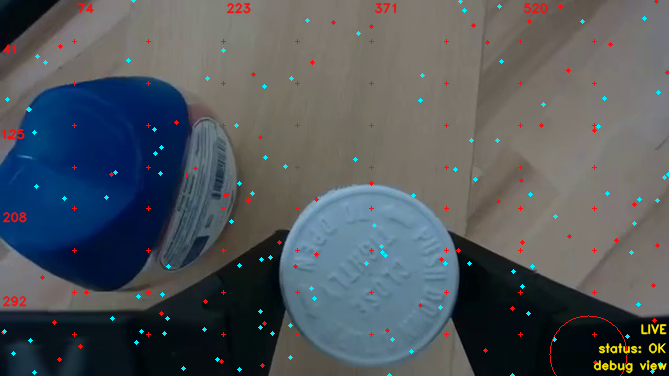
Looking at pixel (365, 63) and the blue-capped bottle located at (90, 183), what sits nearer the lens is the blue-capped bottle located at (90, 183).
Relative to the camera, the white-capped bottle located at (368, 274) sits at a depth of 9 cm.
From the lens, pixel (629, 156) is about 22 cm away.
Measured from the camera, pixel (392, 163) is 18 cm away.
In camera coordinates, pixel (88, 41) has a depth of 23 cm.
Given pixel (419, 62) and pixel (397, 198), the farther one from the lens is pixel (419, 62).
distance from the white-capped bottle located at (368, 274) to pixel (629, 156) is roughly 24 cm
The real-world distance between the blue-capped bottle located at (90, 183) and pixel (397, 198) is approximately 8 cm.
